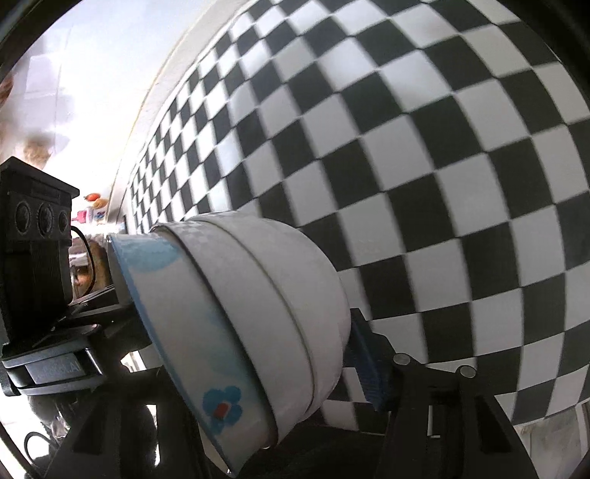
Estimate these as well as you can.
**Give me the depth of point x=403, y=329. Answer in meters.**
0.150 m

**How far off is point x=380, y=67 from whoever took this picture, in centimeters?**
13.2 cm

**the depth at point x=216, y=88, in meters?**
0.252 m

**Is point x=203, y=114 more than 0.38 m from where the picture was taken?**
No

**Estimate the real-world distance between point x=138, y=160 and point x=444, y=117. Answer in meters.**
0.632 m

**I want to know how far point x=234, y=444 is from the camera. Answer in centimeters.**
5.6 cm

